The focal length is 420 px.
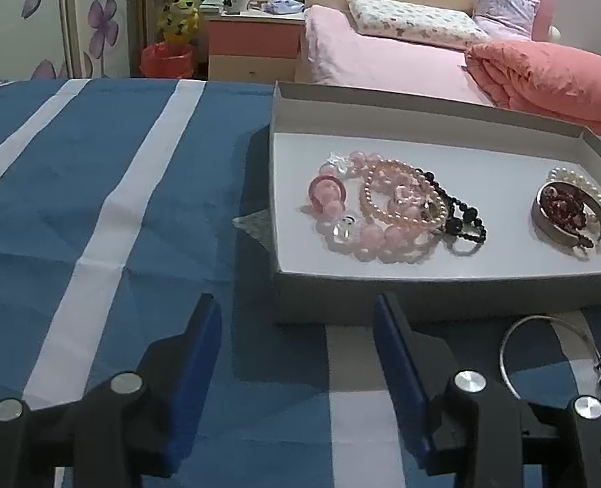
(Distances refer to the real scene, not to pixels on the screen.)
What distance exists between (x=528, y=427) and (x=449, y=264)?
6.50 inches

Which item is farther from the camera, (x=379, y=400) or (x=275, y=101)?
(x=275, y=101)

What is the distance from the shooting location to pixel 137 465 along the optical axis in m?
0.066

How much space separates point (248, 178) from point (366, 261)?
0.100 metres

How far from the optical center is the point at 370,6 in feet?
5.484

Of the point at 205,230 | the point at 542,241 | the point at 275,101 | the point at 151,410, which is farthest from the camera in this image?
the point at 275,101

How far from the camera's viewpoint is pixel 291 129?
319 mm

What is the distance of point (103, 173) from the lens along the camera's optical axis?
258 millimetres

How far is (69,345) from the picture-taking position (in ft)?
0.535

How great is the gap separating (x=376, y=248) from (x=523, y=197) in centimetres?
14.9

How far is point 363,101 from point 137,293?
234 millimetres

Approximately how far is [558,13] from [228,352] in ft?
9.275

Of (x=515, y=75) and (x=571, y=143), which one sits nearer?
(x=571, y=143)

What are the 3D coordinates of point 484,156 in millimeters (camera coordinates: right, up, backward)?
(160, 73, -329)

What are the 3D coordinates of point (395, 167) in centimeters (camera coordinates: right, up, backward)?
(6.4, 5.1, -27.1)

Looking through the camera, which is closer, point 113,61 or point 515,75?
point 515,75

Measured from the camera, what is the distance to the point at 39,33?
3.314 feet

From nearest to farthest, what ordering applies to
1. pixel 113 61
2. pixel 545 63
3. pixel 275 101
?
pixel 275 101 < pixel 545 63 < pixel 113 61

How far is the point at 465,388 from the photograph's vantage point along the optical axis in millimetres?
77

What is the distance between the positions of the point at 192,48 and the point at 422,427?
81.84 inches

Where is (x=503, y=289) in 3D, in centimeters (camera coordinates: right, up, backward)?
(9.6, -2.4, -18.0)

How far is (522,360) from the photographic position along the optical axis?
0.599ft

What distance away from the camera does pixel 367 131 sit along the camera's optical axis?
32.8 centimetres
